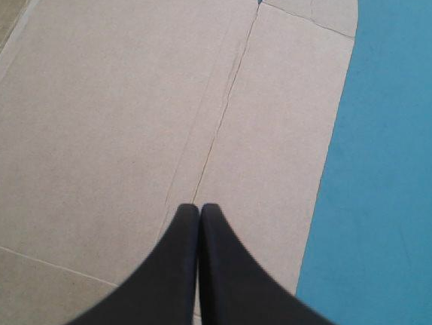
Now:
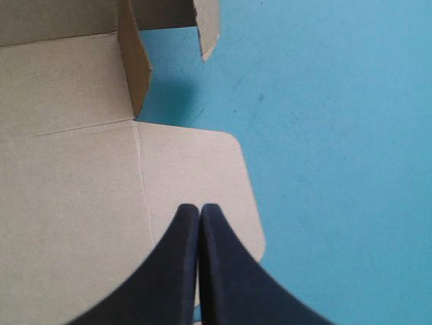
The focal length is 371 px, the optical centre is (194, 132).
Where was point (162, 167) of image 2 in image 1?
[170, 129]
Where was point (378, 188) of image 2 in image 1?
[420, 162]
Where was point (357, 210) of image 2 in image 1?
[392, 188]
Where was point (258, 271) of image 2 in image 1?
on the gripper
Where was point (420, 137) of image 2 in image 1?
out of view
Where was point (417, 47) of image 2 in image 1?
out of view
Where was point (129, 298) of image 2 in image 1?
on the gripper
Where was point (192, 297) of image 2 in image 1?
on the gripper
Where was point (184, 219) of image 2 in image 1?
on the gripper
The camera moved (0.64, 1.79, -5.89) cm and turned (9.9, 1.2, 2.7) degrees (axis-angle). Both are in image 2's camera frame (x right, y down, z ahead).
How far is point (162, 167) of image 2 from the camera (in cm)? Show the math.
Match in image 1: (170, 129)
Lens distortion: small
Without the rotation = (170, 129) rotated by (-9.9, -1.2, -2.7) degrees = (163, 195)
Disparity in y = 195 − 167 = 28 px
Pixels from centre = 195 − 132 = 63 px
Depth = (focal length × move down − pixels from centre × move ahead) / disparity = (371 × 1.79 − 63 × (-5.89)) / 28 = (664.09 − (-371.07)) / 28 = 1035.16 / 28 = 37.0 cm
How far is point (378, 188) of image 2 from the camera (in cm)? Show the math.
Match in image 1: (420, 162)
Lens distortion: small
Without the rotation = (420, 162) rotated by (-9.9, -1.2, -2.7) degrees = (418, 216)
Disparity in x = 418 − 378 = 40 px
Pixels from centre = 418 − 194 = 224 px
Depth = (focal length × move right − pixels from centre × move ahead) / disparity = (371 × 0.64 − 224 × (-5.89)) / 40 = (237.44 − (-1319.36)) / 40 = 1556.8 / 40 = 38.9 cm
